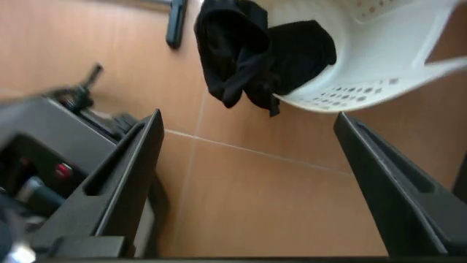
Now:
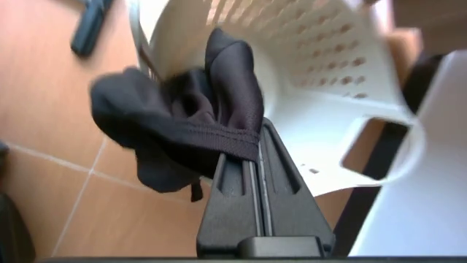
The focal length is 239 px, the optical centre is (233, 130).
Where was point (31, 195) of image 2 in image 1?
[160, 160]
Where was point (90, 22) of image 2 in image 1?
[176, 18]
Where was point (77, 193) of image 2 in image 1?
[189, 156]
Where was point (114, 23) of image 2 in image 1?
[191, 14]
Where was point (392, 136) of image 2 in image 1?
out of view
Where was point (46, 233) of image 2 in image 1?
[173, 189]
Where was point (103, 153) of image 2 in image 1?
[201, 121]
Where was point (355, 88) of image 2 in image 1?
out of view
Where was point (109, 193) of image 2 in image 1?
[212, 153]
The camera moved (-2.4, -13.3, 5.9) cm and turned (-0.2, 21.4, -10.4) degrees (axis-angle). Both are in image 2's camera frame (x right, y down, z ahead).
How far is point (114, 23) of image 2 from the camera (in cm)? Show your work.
Match in image 1: (191, 14)
Lens distortion: small
Without the rotation = (191, 14) rotated by (0.2, -21.4, 10.4) degrees = (114, -18)
Shift in y = -18 - 23 = -41 px
Pixels from centre = -18 - 130 = -148 px
Depth = (focal length * move down - pixels from centre * move ahead) / shift = (239 * (-13.3) - (-148) * 5.9) / (-41) = (-3178.7 - (-873.2)) / (-41) = -2305.5 / (-41) = 56.2 cm
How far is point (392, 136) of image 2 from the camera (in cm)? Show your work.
Match in image 1: out of view, so can't triangulate
Depth ≈ 81.8 cm
